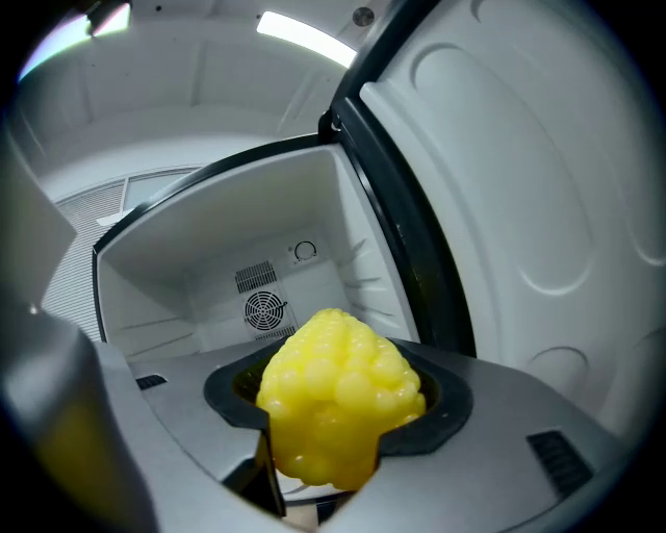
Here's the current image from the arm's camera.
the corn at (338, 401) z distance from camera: 6.0 centimeters.
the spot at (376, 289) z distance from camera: 16.3 centimeters.
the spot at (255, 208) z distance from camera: 19.7 centimeters.
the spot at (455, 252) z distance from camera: 6.5 centimeters.
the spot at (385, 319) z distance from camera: 16.3 centimeters.
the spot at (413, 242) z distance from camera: 8.7 centimeters.
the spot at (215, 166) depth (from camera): 12.3 centimeters.
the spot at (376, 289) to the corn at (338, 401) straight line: 11.8 centimeters.
